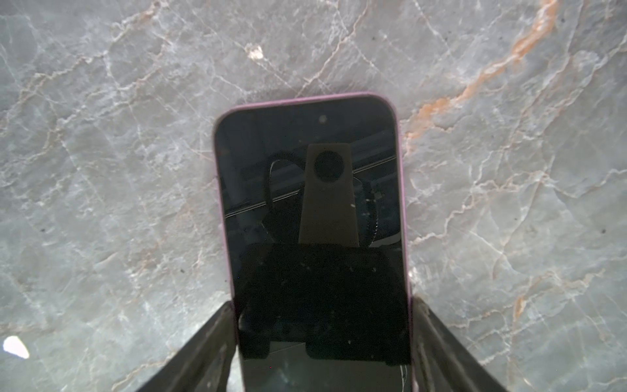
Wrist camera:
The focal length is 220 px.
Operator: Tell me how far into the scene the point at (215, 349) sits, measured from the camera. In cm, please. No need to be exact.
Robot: About 8 cm
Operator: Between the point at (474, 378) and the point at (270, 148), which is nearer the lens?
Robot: The point at (474, 378)
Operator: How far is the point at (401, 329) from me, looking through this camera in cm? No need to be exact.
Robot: About 9 cm
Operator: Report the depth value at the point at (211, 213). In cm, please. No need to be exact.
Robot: About 10 cm
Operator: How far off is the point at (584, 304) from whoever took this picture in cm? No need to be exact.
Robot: About 10 cm
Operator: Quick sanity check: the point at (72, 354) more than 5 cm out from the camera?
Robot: Yes
